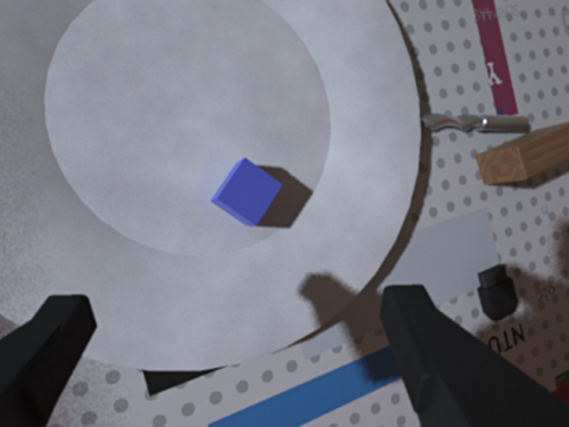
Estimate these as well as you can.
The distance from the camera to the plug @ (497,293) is 0.25 m.
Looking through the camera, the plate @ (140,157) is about 0.18 m away.
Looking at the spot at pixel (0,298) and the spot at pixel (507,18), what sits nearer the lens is the spot at pixel (0,298).
